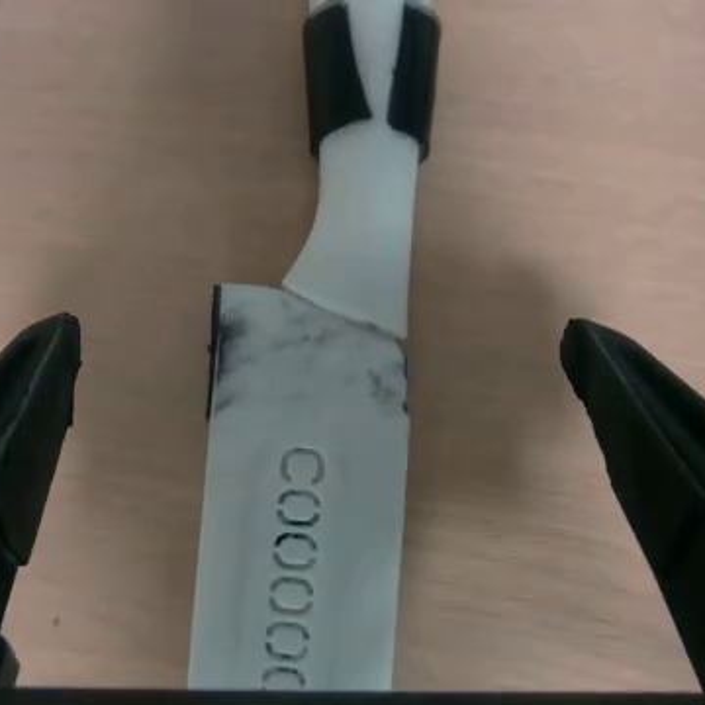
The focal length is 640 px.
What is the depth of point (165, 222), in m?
0.159
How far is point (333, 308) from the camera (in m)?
0.137
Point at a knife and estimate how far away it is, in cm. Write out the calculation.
Location: (302, 529)
Endpoints: (215, 337), (404, 351)
Size in pixels = √((404 - 215)² + (351 - 337)²) = 190 px
Real size ≈ 4.1 cm
Distance = focal length · real size / size in pixels = 640 · 4.1 / 190 = 13.8 cm
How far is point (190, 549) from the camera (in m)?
0.144
